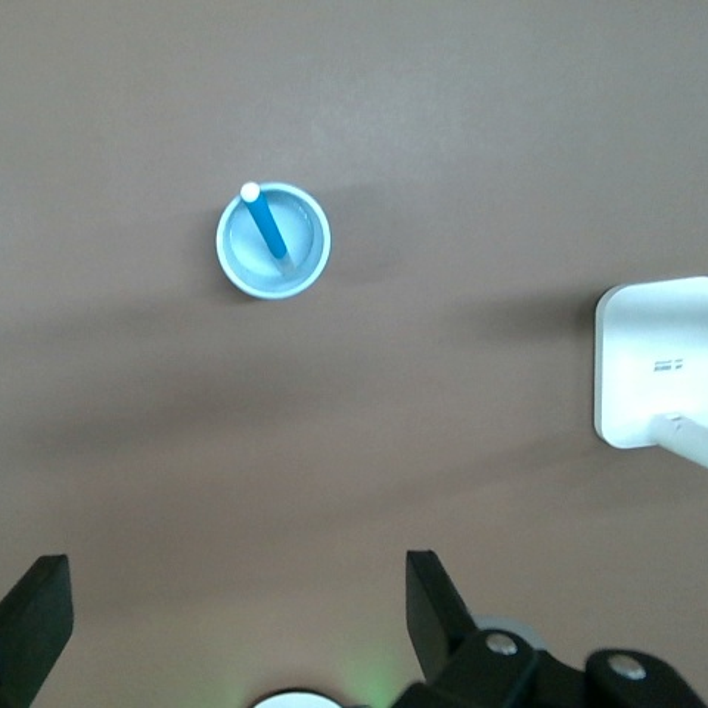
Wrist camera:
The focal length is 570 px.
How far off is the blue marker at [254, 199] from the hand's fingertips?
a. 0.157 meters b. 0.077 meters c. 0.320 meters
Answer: c
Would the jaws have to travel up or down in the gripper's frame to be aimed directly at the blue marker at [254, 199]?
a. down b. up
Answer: b
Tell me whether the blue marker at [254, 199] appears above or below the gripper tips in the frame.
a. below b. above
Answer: b
